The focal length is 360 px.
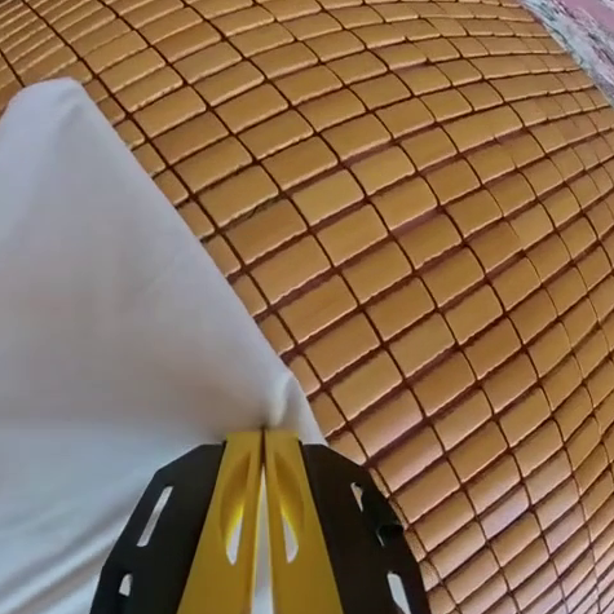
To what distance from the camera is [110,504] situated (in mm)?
118

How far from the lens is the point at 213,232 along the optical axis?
152 millimetres

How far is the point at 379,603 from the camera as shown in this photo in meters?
0.052

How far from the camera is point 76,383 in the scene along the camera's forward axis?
12.7 cm

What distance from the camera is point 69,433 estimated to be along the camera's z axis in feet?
0.399

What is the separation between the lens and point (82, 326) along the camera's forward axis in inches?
5.18

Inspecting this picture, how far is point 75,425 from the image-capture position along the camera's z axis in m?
0.123

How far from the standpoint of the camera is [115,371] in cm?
13.0

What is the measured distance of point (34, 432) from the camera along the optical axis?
119 millimetres
